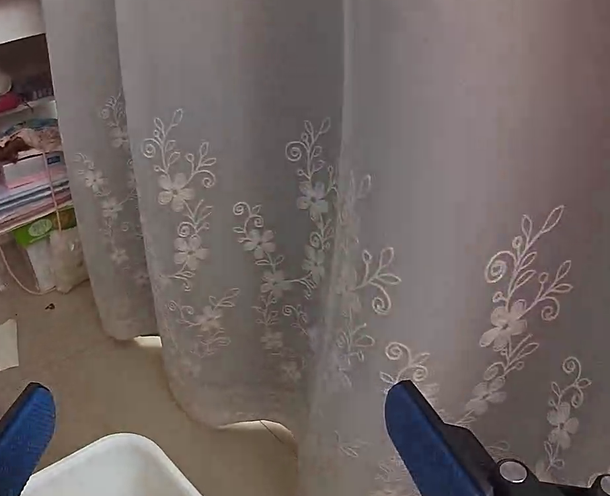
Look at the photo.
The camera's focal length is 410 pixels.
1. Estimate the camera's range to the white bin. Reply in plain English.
Relative to the camera, the white bin sits at a depth of 320 millimetres.
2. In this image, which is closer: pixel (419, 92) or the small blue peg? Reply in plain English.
This image doesn't seem to have a small blue peg in it.
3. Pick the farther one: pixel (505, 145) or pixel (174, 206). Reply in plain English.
Of pixel (505, 145) and pixel (174, 206), the one farther from the camera is pixel (174, 206).
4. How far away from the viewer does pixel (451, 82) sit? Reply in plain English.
Pixel (451, 82) appears at a camera distance of 181 millimetres.
